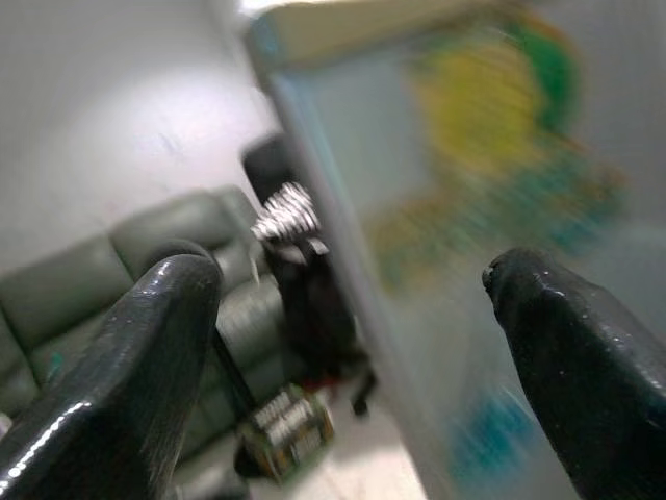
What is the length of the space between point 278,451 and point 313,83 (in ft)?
4.25

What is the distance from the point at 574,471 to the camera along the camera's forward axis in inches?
2.82

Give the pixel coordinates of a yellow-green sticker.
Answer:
(490, 156)

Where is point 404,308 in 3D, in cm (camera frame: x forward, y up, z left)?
(28.8, -4.3, -5.0)

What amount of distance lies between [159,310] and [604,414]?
7.2cm

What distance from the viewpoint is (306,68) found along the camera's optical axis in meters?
0.24

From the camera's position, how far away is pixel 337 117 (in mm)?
255

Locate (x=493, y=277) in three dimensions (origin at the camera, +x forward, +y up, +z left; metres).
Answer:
(0.098, -0.007, -0.038)

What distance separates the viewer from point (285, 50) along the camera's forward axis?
0.23 m

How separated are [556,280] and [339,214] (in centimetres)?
19.0

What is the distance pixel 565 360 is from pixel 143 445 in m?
0.07

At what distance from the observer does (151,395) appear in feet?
0.21

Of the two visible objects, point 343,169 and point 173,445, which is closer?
point 173,445

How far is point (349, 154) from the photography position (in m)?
0.26

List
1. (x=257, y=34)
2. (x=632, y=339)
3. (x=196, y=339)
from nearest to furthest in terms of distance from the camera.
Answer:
(x=632, y=339)
(x=196, y=339)
(x=257, y=34)

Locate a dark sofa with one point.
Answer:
(94, 303)

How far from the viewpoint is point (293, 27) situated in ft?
0.76

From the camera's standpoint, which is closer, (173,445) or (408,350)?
(173,445)

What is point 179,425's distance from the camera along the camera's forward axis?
0.08 metres
